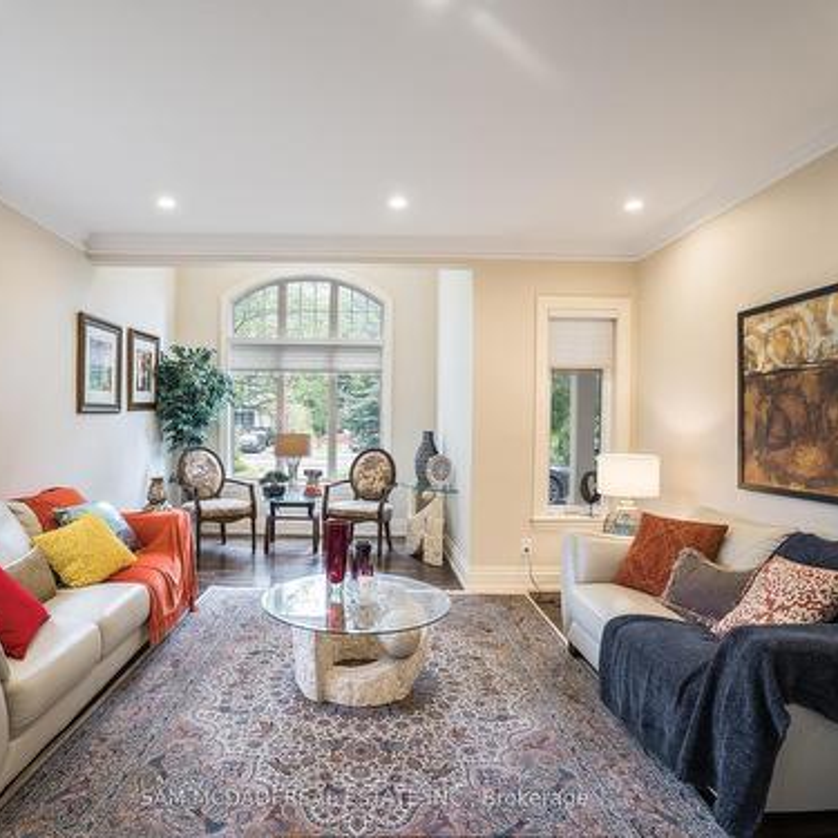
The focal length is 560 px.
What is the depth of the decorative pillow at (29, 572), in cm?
273.1
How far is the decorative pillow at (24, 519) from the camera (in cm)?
309.0
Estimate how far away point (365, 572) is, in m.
2.912
